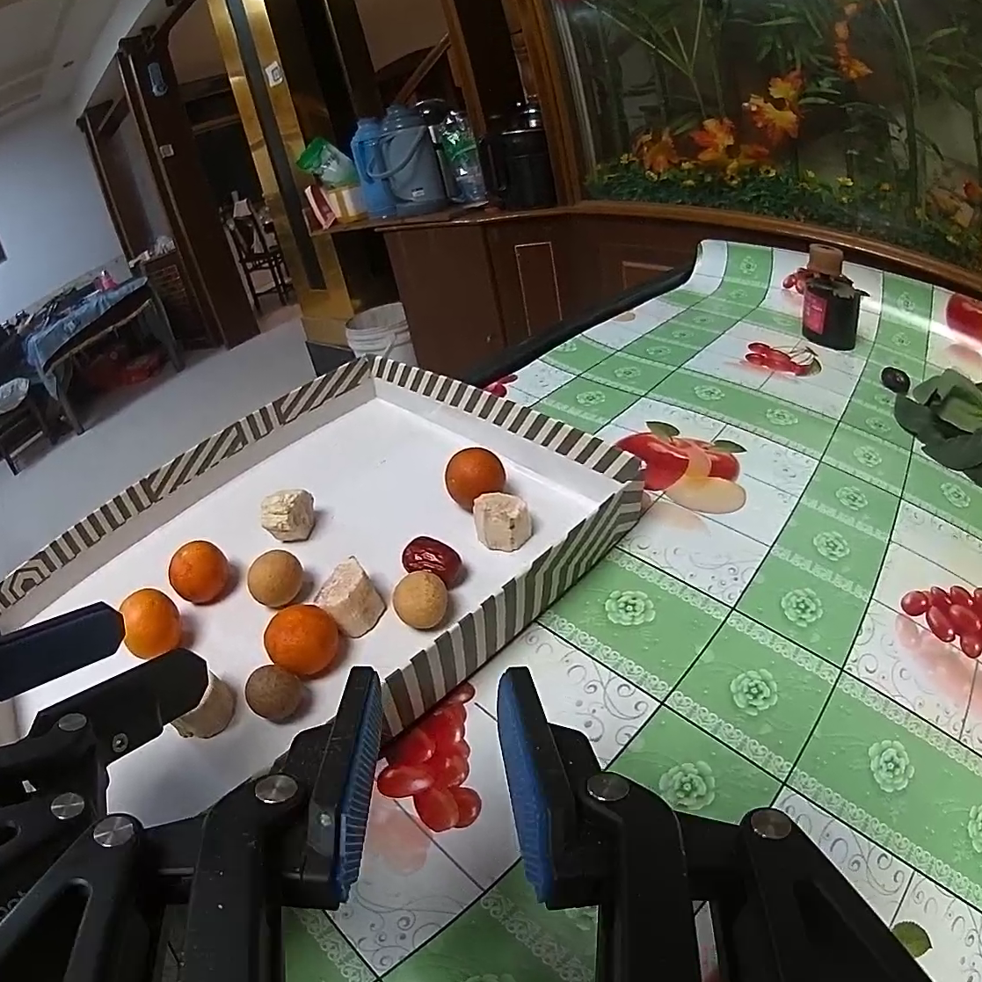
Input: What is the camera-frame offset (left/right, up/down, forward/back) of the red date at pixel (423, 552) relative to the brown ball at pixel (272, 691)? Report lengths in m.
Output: 0.059 metres right, 0.054 metres up, 0.044 metres forward.
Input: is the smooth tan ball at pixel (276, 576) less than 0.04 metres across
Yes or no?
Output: Yes.
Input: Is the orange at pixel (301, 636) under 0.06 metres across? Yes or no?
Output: Yes.
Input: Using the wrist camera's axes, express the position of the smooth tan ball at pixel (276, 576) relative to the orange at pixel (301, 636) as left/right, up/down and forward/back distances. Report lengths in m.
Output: 0.019 metres left, 0.022 metres up, 0.032 metres forward.
